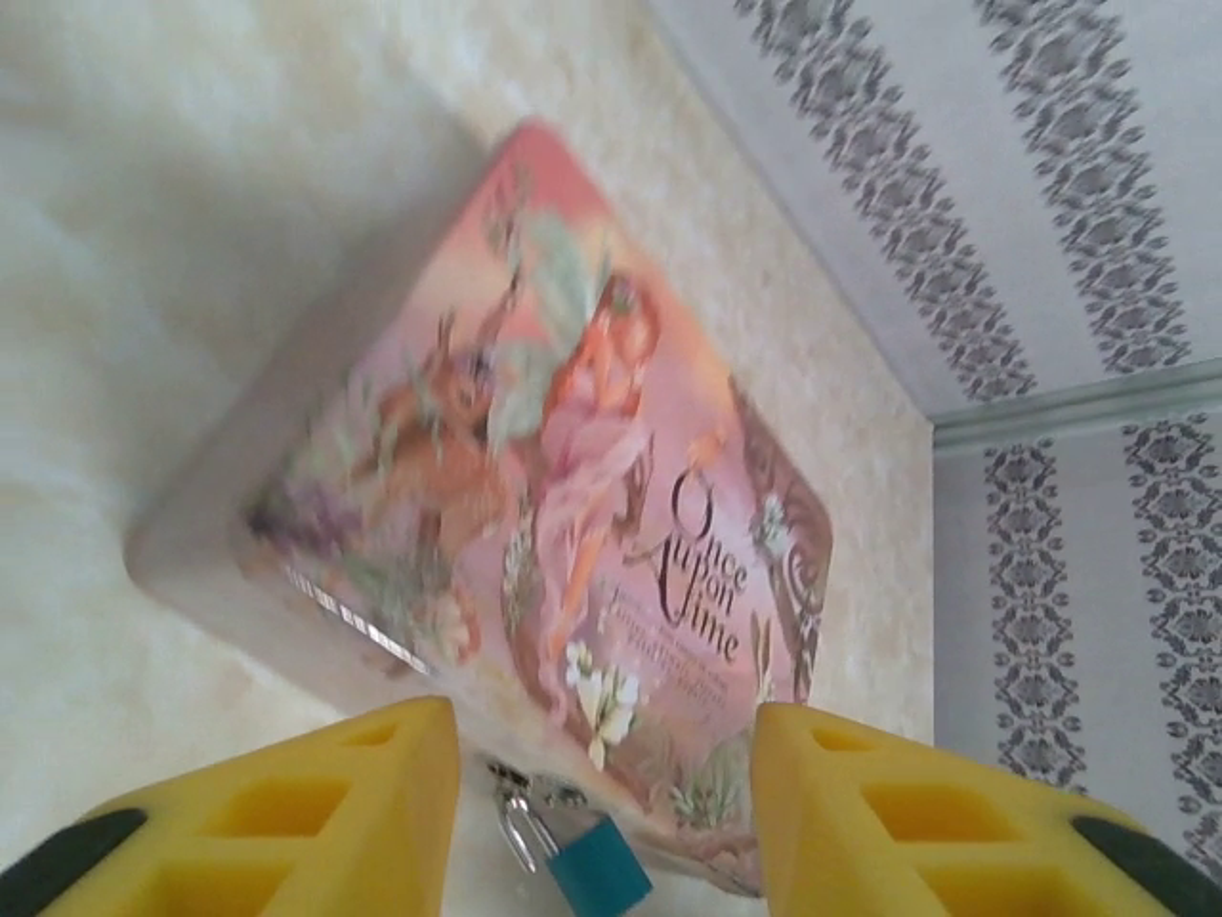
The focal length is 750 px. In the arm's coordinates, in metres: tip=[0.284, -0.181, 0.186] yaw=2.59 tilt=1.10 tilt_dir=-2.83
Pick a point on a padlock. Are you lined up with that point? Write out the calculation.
Padlock: at (596, 870)
Where the gripper would land, going straight down: (87, 705)
Offset right in the image ≈ 0.113 m
Offset up in the image ≈ -0.046 m
Image right, in the arm's axes = (cos(yaw), sin(yaw)) = (cos(2.59), sin(2.59)) = (-0.852, 0.524)
Image up, in the arm's axes = (-sin(yaw), cos(yaw)) = (-0.524, -0.852)
Move = offset right * image right + offset up * image up = 0.113 * (-0.852, 0.524) + (-0.046) * (-0.524, -0.852) = (-0.072, 0.098) m
Goal = tip + move = (0.284, -0.181) + (-0.072, 0.098) = (0.212, -0.083) m
Length of the move = sqrt((-0.072)^2 + 0.098^2) = 0.122 m
Lined up (within 0.02 m)? 0.122 >= 0.02, so no
